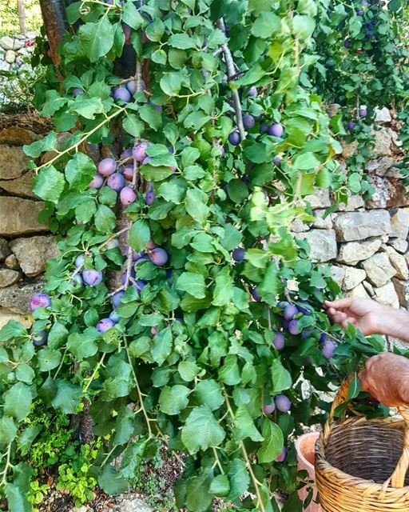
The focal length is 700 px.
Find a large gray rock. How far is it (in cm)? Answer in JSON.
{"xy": [362, 225], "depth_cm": 369.3}
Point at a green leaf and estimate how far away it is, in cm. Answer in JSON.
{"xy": [201, 430], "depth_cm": 119.5}
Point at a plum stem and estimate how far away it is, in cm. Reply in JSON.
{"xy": [232, 74], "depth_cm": 143.7}
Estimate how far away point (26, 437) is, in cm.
133.3
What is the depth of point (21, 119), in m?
2.622
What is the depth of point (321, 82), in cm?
320.8
